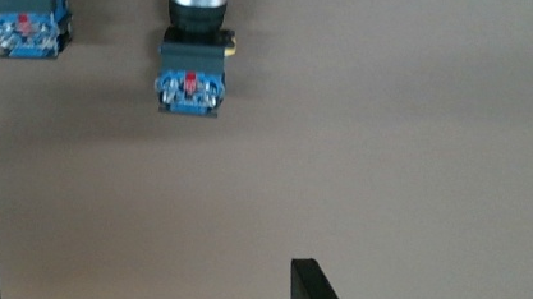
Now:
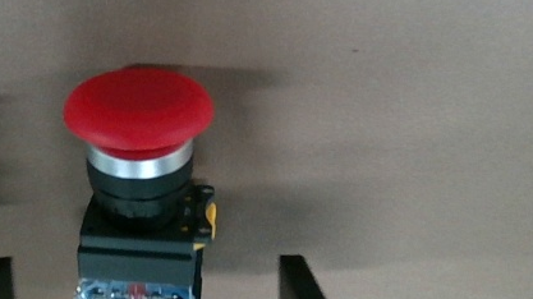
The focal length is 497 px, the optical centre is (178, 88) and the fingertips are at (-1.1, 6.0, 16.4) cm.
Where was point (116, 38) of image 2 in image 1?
out of view
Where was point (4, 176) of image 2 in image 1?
[109, 25]
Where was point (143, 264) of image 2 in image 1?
[195, 61]
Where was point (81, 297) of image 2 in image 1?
[159, 84]
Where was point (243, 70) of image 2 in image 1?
out of view
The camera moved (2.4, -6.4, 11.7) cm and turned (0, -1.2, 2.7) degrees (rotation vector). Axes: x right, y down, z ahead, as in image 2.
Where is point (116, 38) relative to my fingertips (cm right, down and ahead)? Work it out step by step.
Same point in image 1: out of view, so can't triangulate
Depth by eye ~ 14.5 cm
Right of the camera = (x - centre x) * depth / focal length = (116 - 178) * 14.5 / 497 = -1.8 cm
Down from the camera = (y - centre y) * depth / focal length = (38 - 88) * 14.5 / 497 = -1.5 cm
From the fingertips = (right, down, depth) - fingertips = (-1.8, -1.5, 14.5) - (-1.1, 6.0, 16.4) = (-0.7, -7.5, -1.9) cm
Between the fingers? no
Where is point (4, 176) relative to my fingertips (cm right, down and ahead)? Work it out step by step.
Same point in image 1: (109, 25)
Lens distortion: small
Without the rotation = (109, 25) rotated by (0, 1.2, -2.7) degrees = (117, 28)
Parallax in y = 28 - 176 = -148 px
Pixels from centre = 28 - 88 = -60 px
Depth = (focal length * move down - pixels from centre * move ahead) / parallax = (497 * (-6.4) - (-60) * 11.7) / (-148) = (-3180.8 - (-702)) / (-148) = -2478.8 / (-148) = 16.7 cm
Right of the camera = (x - centre x) * depth / focal length = (4 - 178) * 16.7 / 497 = -5.8 cm
Down from the camera = (y - centre y) * depth / focal length = (176 - 88) * 16.7 / 497 = 3.0 cm
From the fingertips = (right, down, depth) - fingertips = (-5.8, 3.0, 16.7) - (-1.1, 6.0, 16.4) = (-4.7, -3.0, 0.3) cm
Between the fingers? no
